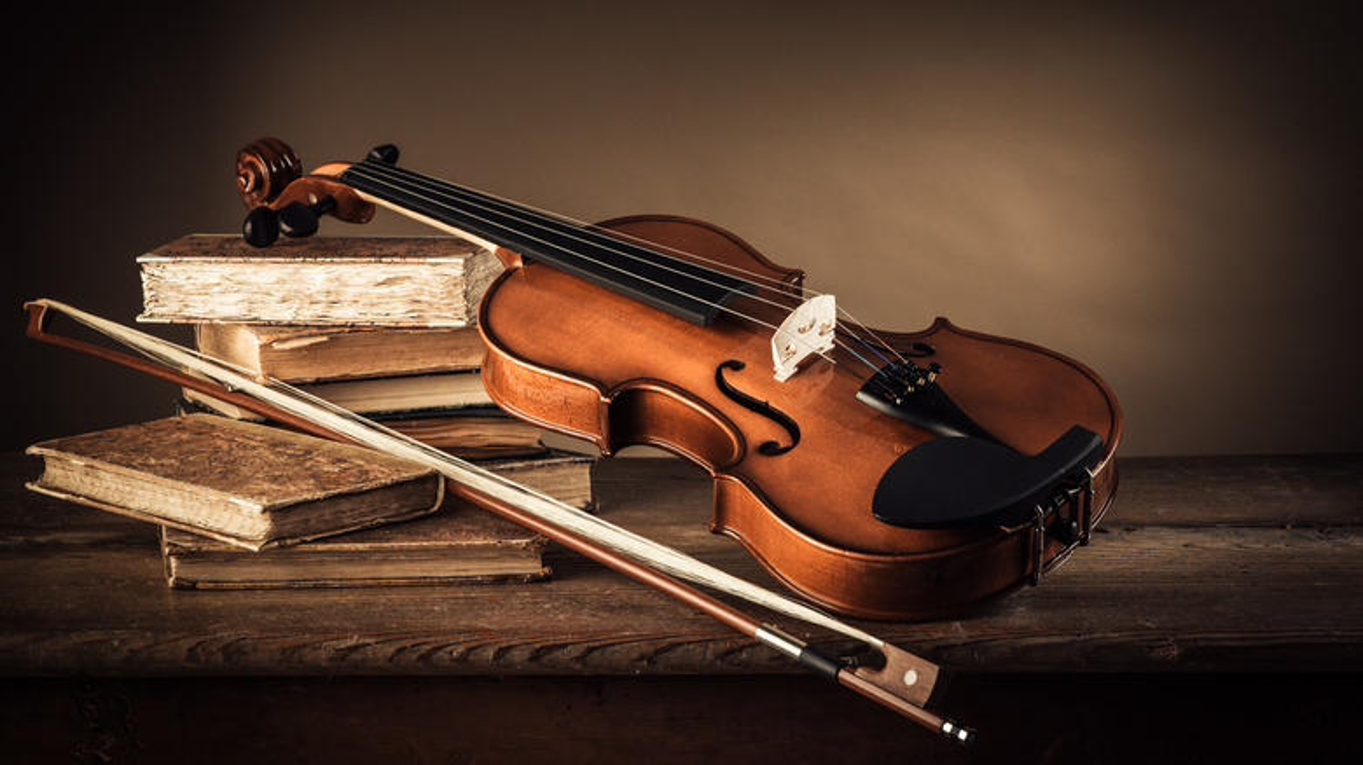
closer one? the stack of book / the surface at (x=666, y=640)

the surface at (x=666, y=640)

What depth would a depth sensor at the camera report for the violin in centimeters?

99.7cm

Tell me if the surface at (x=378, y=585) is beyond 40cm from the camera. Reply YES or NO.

YES

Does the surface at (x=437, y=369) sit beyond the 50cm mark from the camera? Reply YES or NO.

YES

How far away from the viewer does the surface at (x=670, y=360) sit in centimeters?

102.6cm

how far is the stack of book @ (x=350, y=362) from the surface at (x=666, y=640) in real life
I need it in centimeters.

29.2cm

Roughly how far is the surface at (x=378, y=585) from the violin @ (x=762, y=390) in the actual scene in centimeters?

23.4cm

